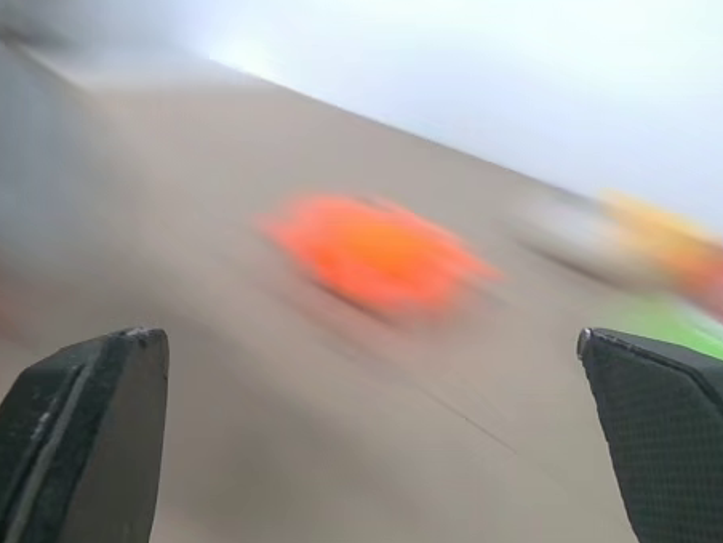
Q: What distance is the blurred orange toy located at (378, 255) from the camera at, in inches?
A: 13.9 inches
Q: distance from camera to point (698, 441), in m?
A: 0.074 metres
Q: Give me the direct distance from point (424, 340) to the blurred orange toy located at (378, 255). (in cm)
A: 5.4 centimetres
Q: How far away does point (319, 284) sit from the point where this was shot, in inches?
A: 14.5 inches
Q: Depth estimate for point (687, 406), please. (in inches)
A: 3.0 inches
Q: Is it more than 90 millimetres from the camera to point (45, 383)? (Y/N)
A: N
